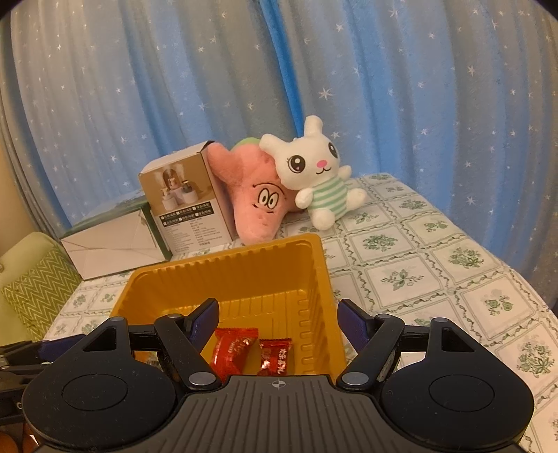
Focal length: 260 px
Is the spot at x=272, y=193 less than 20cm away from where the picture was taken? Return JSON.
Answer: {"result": false}
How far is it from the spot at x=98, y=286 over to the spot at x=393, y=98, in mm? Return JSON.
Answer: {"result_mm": 842}
